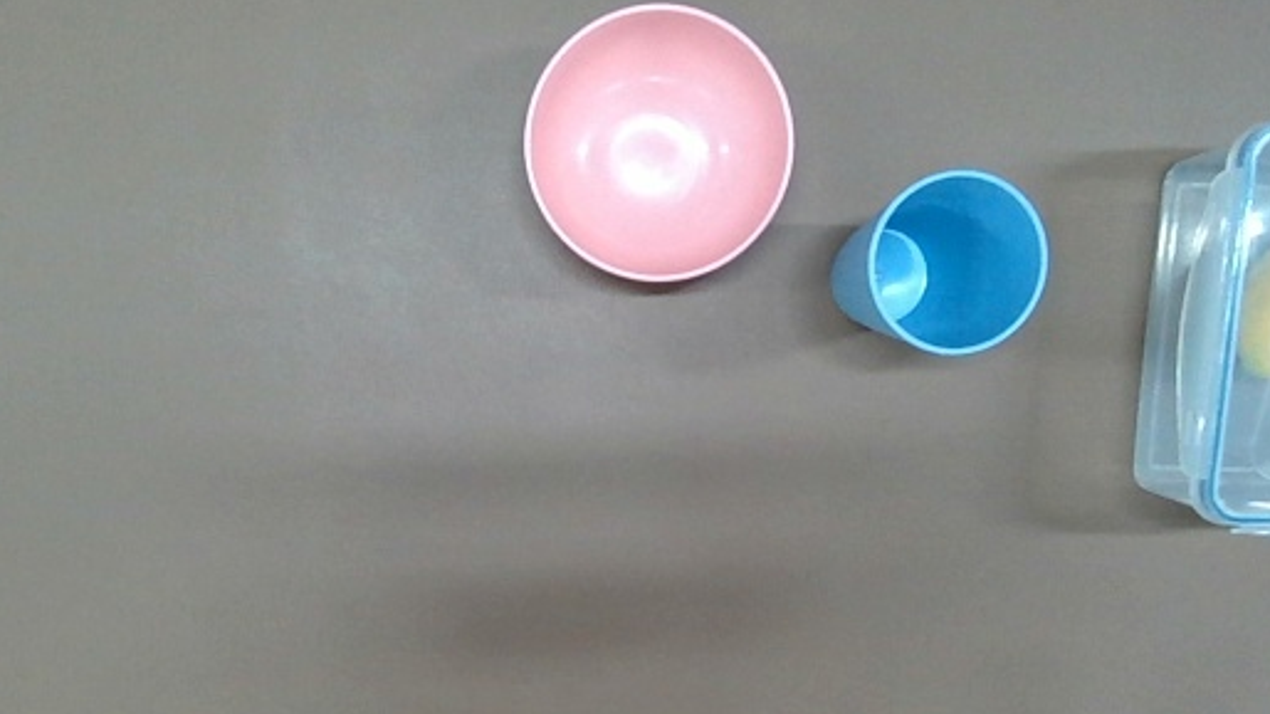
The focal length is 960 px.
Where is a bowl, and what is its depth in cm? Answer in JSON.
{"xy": [658, 127], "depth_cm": 51.3}
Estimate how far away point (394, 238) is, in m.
0.534
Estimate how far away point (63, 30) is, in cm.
51.8
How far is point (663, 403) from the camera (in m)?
0.548
